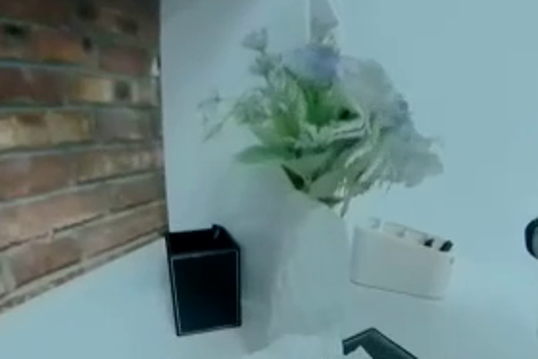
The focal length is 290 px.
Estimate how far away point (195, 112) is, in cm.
39.3
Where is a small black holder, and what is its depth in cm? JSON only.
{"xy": [202, 279], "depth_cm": 34.9}
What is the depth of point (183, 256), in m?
0.336
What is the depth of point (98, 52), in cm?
38.3
